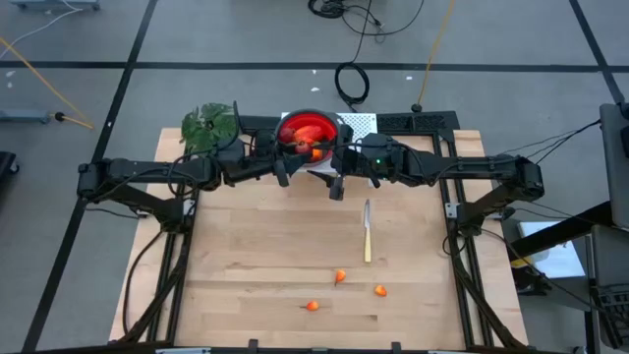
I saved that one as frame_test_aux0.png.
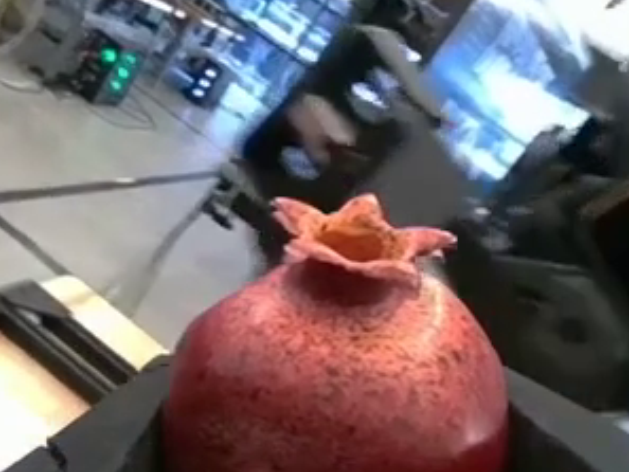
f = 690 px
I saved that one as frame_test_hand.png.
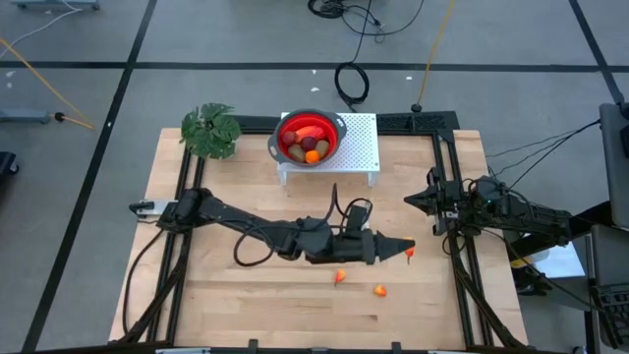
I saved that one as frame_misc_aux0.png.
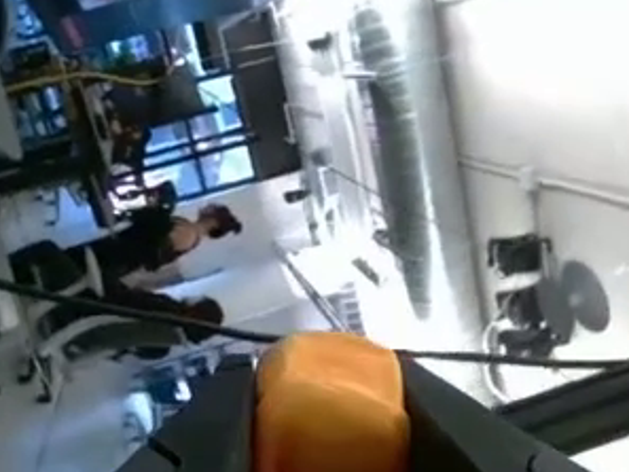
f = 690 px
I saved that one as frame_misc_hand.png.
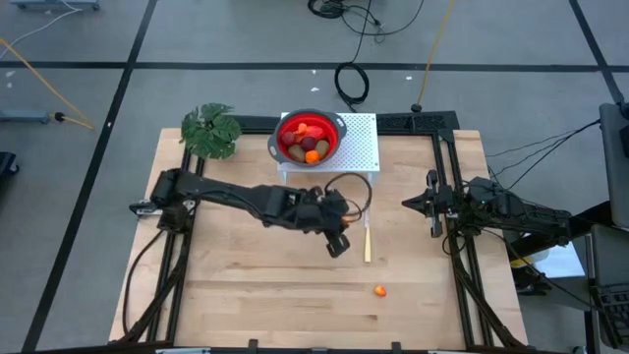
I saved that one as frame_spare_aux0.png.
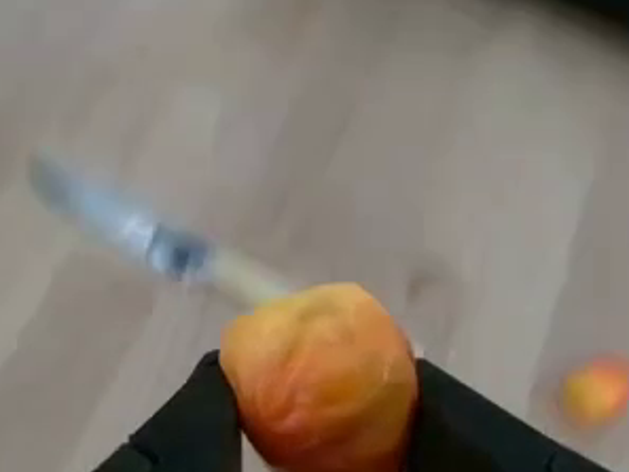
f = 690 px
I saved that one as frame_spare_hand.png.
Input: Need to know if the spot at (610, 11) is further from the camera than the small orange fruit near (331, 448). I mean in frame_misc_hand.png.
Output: Yes.
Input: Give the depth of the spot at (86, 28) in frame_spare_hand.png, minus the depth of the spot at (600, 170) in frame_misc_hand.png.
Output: -2934 mm.
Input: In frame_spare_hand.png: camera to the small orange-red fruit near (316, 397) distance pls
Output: Approx. 89 mm.
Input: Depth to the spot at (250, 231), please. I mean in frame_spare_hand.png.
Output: Approx. 350 mm.
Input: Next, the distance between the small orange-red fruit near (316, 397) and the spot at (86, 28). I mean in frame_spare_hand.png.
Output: Approx. 346 mm.
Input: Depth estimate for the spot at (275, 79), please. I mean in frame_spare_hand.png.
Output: Approx. 392 mm.
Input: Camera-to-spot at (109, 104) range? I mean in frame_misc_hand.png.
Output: Approx. 3390 mm.
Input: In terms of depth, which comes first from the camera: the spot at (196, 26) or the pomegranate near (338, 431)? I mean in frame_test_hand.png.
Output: The pomegranate near (338, 431).
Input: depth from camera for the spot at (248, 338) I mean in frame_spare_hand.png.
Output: Approx. 96 mm.
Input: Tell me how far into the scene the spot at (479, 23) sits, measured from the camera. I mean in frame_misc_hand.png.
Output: Approx. 3994 mm.
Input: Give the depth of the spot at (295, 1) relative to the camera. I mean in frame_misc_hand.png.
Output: Approx. 4978 mm.
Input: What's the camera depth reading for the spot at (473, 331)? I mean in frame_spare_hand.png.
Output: Approx. 354 mm.
